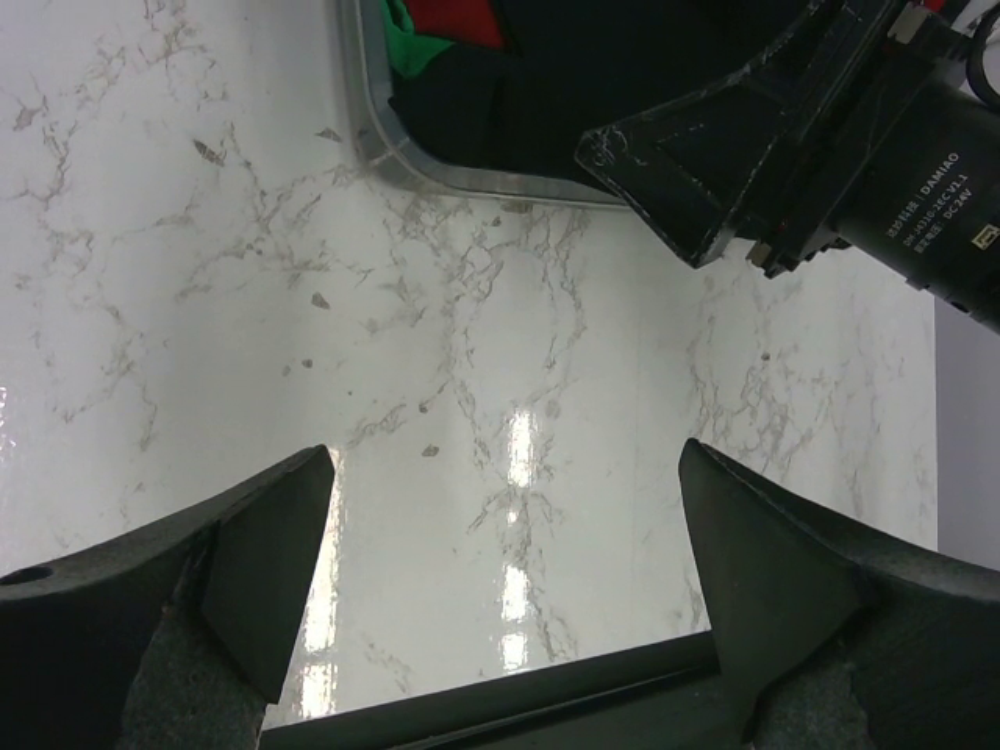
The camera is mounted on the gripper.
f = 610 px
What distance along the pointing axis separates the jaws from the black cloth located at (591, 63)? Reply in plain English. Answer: 0.287 metres more.
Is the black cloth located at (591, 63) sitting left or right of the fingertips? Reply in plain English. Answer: That's right.
